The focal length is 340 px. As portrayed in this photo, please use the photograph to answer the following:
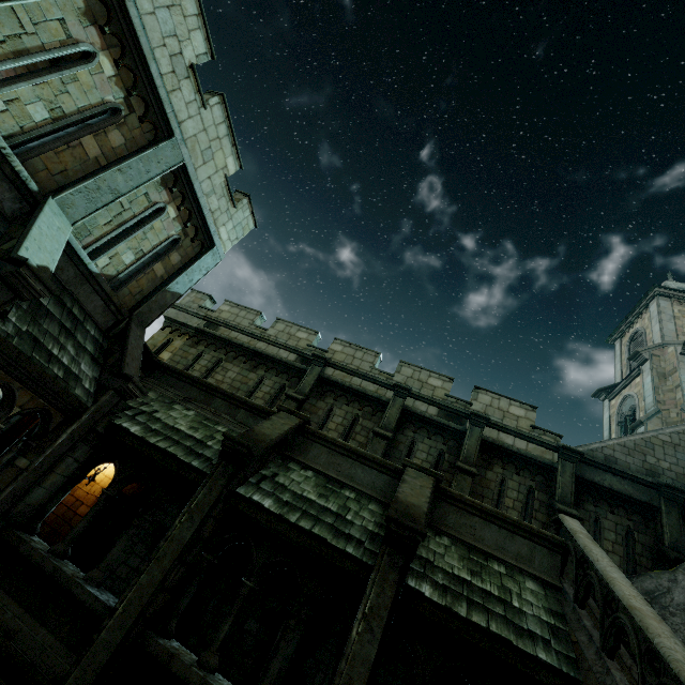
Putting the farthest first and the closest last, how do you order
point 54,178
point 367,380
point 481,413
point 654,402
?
point 654,402 → point 367,380 → point 481,413 → point 54,178

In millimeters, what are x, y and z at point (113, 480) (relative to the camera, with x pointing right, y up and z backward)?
(-4793, -2885, -7184)

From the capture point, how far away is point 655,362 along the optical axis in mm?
19172

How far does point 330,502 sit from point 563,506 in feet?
24.4

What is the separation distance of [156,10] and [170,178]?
332 centimetres

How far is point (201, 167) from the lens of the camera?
9.62 m

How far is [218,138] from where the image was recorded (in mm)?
9844

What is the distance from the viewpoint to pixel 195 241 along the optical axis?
10516 mm

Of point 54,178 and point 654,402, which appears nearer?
point 54,178

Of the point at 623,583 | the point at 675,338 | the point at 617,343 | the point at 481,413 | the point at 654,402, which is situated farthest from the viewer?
the point at 617,343

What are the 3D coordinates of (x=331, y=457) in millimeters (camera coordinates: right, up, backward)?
(-279, -2861, -8516)

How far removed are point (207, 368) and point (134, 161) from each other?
8445 millimetres

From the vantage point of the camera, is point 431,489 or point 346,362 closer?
point 431,489

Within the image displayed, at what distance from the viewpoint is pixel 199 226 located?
1041cm

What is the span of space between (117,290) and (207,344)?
667 cm

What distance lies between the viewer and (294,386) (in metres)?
13.7

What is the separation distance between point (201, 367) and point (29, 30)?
1075 centimetres

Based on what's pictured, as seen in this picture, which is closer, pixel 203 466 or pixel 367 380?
pixel 203 466

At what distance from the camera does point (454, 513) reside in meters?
7.61

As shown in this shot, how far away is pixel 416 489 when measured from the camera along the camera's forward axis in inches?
284

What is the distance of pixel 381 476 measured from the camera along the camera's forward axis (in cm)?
817

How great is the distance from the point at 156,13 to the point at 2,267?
6.39 meters

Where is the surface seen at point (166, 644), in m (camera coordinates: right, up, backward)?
(-2.81, -4.83, -5.47)
